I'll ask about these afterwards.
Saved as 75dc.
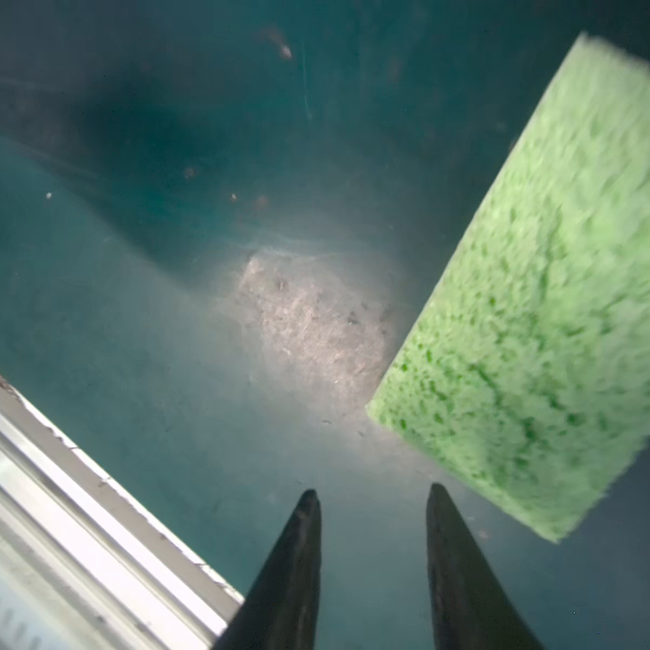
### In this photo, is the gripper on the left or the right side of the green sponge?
Left.

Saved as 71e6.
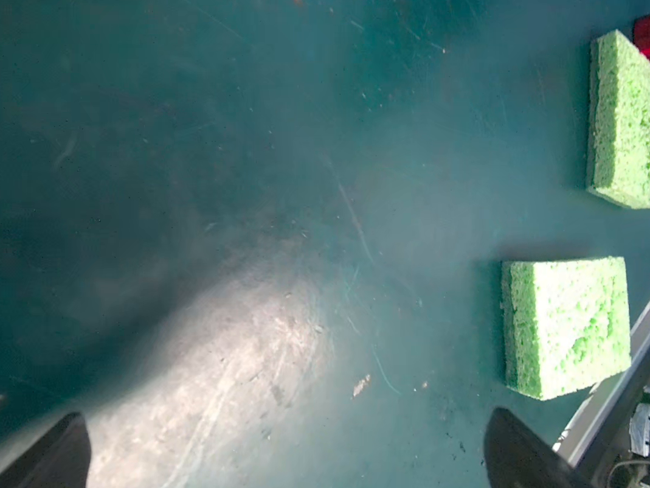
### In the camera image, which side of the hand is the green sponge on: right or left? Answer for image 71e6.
Right.

